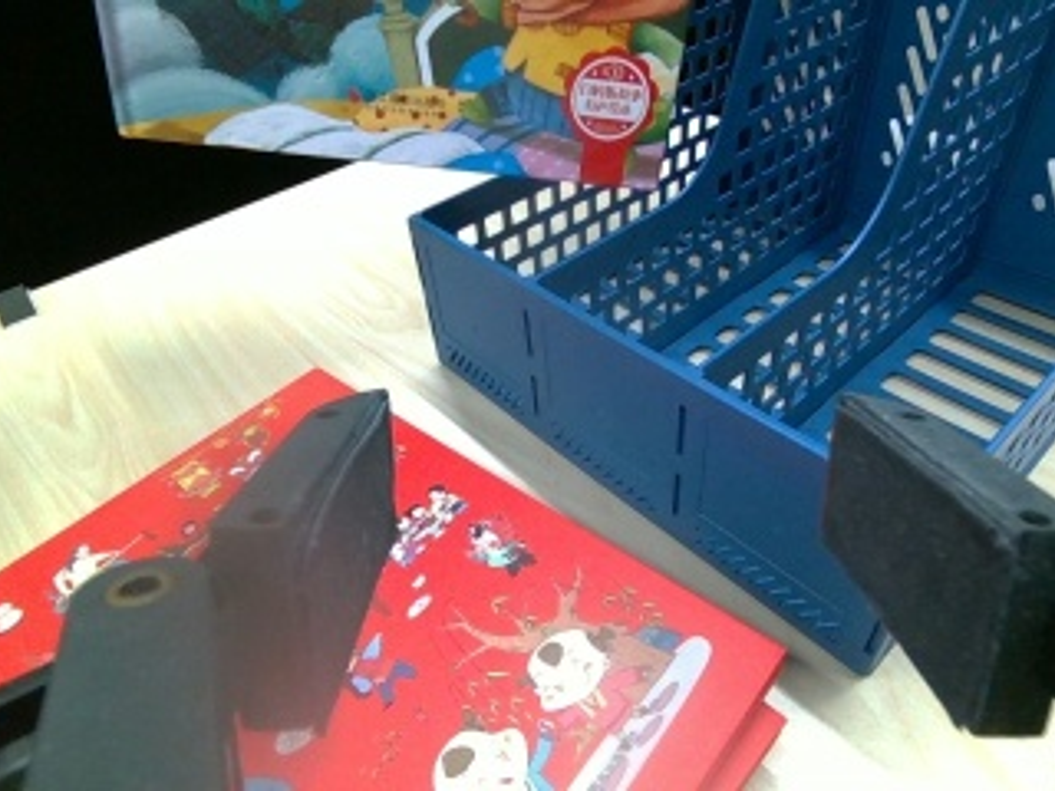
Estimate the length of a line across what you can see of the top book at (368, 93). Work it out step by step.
Actual size ≈ 22.1 cm
Edge pixels: (113, 93), (670, 93)
Apparent size = 670 − 113 = 557 px
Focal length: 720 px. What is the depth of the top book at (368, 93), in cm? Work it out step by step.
Depth = focal length × actual size / apparent size = 720 × 22.1 / 557 = 28.6 cm
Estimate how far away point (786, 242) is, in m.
0.414
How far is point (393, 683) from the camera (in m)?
0.222
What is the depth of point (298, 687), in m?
0.072
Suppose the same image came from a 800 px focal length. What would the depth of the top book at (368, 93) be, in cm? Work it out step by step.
Depth = focal length × actual size / apparent size = 800 × 22.1 / 557 = 31.7 cm
